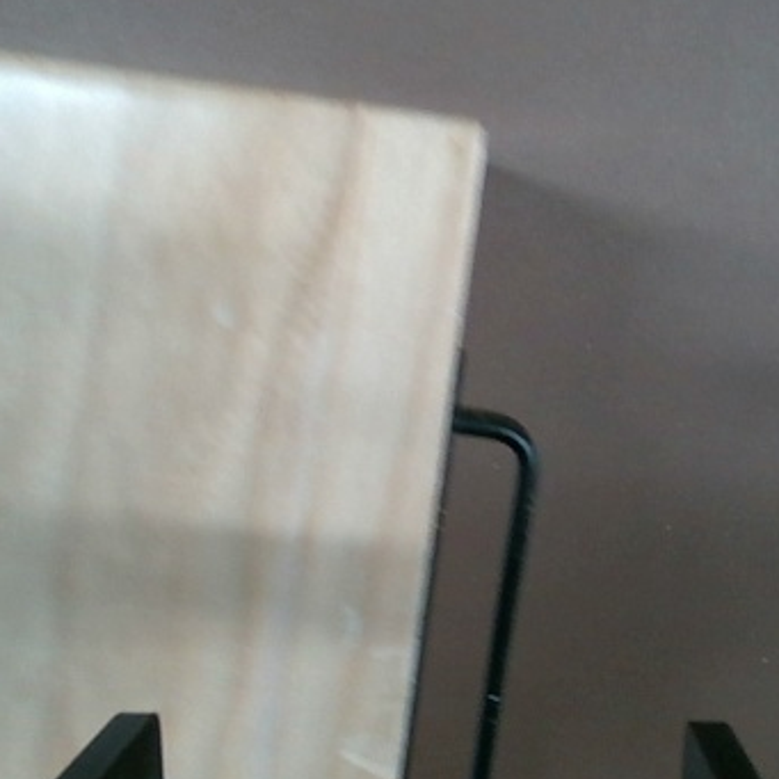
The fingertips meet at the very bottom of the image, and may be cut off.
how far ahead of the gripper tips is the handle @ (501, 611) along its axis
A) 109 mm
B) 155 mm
B) 155 mm
